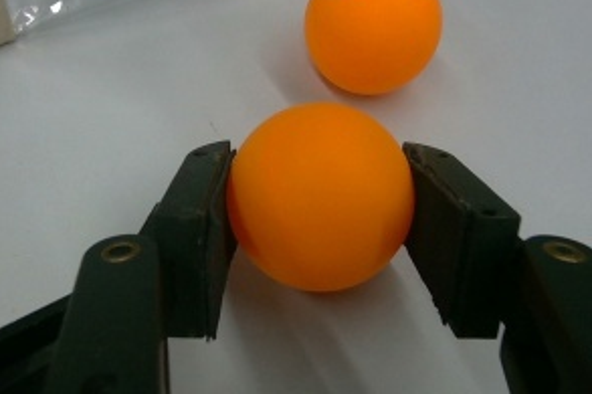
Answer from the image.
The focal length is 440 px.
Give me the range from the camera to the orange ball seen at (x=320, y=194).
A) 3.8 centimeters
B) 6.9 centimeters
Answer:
B
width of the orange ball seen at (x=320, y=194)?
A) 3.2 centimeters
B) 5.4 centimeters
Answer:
A
